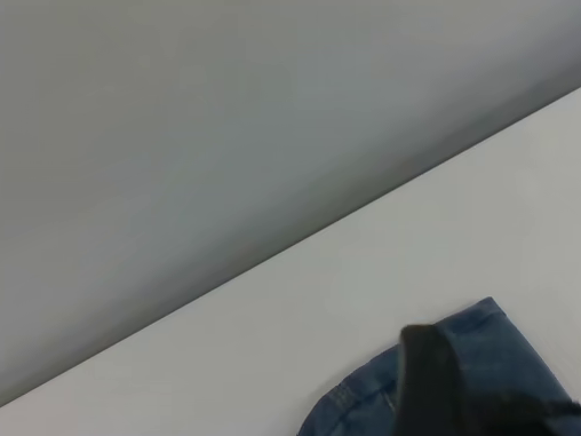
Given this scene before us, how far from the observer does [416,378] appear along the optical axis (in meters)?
0.105

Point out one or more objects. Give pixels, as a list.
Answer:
- pants [492, 333]
- grey wall [216, 103]

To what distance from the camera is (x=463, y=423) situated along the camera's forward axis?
9.3 cm

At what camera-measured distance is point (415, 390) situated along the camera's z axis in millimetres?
102

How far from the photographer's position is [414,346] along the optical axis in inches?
4.64
